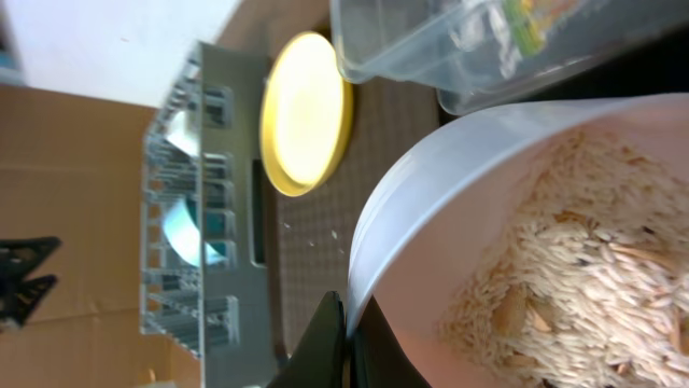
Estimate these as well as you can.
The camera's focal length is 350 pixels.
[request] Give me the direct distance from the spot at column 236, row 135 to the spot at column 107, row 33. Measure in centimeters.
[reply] ~48.1 centimeters
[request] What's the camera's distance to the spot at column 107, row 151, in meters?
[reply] 0.993 meters or so.
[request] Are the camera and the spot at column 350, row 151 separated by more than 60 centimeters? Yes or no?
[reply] No
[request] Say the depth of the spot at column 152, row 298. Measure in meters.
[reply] 0.793 meters from the camera.
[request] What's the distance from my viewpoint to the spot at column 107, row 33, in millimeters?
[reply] The spot at column 107, row 33 sits about 713 millimeters away.
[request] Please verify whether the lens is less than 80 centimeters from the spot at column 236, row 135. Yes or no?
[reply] Yes
